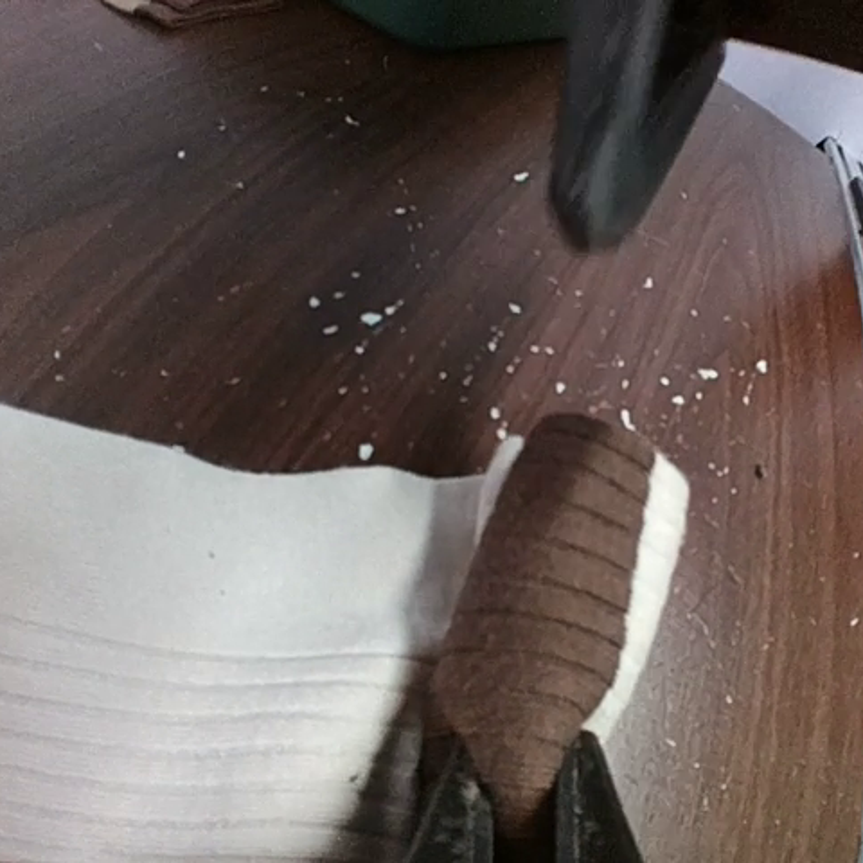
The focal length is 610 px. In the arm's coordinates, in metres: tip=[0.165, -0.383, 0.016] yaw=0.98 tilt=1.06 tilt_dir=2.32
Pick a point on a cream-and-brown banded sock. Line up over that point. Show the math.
Cream-and-brown banded sock: at (547, 642)
Going straight down, the gripper lands at: (523, 757)
Error right in the picture ≈ -0.003 m
Error up in the picture ≈ 0.016 m
Picture right, in the arm's axes = (cos(yaw), sin(yaw)) = (cos(0.98), sin(0.98)) = (0.557, 0.830)
Picture up, in the arm's axes = (-sin(yaw), cos(yaw)) = (-0.830, 0.557)
Move = error right × picture right + error up × picture up = -0.003 × (0.557, 0.830) + 0.016 × (-0.830, 0.557) = (-0.015, 0.006) m
New position = tip + move = (0.165, -0.383) + (-0.015, 0.006) = (0.150, -0.377) m
Length of the move = √((-0.015)² + 0.006²) = 0.016 m
Lined up before the move (within 0.02 m)? 0.016 < 0.02, so yes
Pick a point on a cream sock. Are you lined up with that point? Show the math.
Cream sock: at (180, 648)
Going straight down, the gripper lands at: (523, 757)
Error right in the picture ≈ -0.060 m
Error up in the picture ≈ 0.012 m
Picture right, in the arm's axes = (cos(yaw), sin(yaw)) = (cos(0.98), sin(0.98)) = (0.557, 0.830)
Picture up, in the arm's axes = (-sin(yaw), cos(yaw)) = (-0.830, 0.557)
Move = error right × picture right + error up × picture up = -0.060 × (0.557, 0.830) + 0.012 × (-0.830, 0.557) = (-0.043, -0.043) m
New position = tip + move = (0.165, -0.383) + (-0.043, -0.043) = (0.122, -0.426) m
Length of the move = √((-0.043)² + (-0.043)²) = 0.061 m
Lined up (within 0.02 m)? 0.061 ≥ 0.02, so no
